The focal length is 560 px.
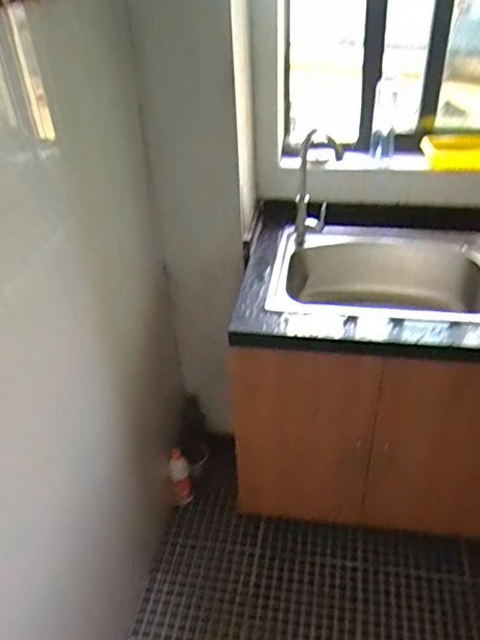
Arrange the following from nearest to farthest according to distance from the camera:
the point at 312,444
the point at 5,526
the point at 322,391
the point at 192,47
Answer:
the point at 5,526 < the point at 192,47 < the point at 322,391 < the point at 312,444

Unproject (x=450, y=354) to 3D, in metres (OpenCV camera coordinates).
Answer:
(0.435, 0.071, 1.144)

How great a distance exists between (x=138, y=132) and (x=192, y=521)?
1.092m

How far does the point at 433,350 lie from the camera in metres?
1.138

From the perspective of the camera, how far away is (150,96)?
46.79 inches

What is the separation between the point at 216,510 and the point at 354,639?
0.510 m

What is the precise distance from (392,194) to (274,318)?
51.7 cm

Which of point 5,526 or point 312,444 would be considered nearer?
point 5,526

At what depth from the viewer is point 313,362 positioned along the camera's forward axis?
1.215 metres

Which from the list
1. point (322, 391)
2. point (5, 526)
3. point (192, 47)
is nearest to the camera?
point (5, 526)

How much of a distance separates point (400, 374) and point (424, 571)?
2.187ft

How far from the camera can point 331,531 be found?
1.605 metres

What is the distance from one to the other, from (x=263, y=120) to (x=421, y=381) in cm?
76.4

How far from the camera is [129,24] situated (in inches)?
42.45

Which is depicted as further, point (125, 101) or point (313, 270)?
point (313, 270)

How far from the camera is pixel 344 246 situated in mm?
1497

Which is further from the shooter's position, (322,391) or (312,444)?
(312,444)

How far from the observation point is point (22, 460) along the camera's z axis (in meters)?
1.009

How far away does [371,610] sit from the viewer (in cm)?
144.7

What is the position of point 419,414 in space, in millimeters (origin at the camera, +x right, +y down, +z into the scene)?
(408, 215, 1261)

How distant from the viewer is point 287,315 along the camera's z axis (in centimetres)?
125.1

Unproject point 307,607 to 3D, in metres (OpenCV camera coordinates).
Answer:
(0.178, 0.758, 1.452)

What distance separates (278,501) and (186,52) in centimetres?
117.2
